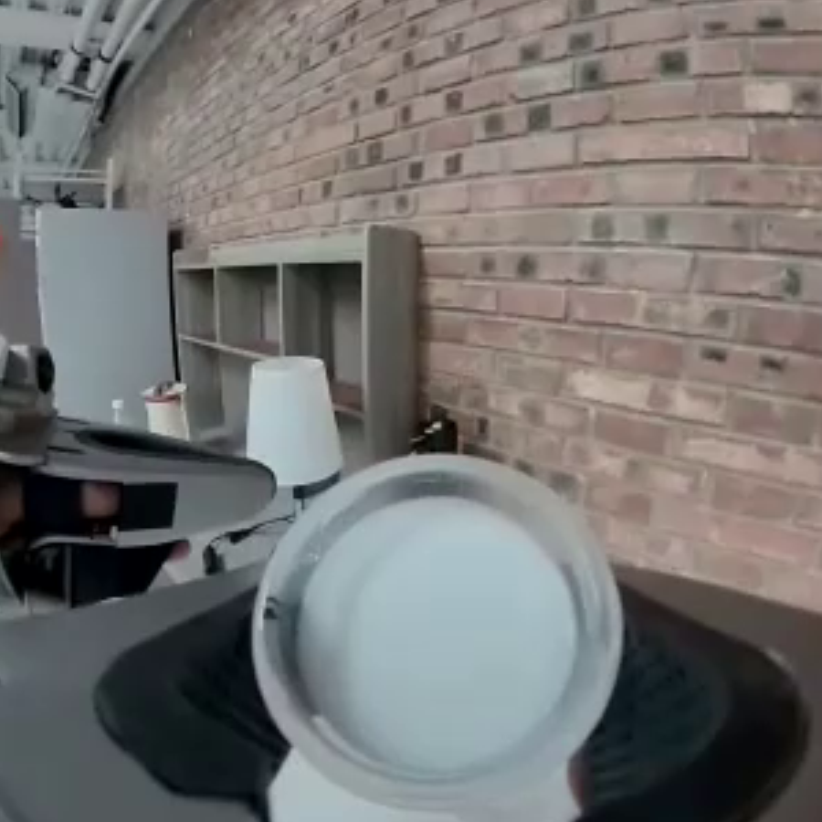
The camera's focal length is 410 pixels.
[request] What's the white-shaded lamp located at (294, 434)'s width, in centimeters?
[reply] That'd be about 13.3 cm.
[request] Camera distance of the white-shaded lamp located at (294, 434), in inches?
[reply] It's roughly 23.1 in from the lens.
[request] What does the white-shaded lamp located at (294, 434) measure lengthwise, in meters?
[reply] It measures roughly 0.204 m.
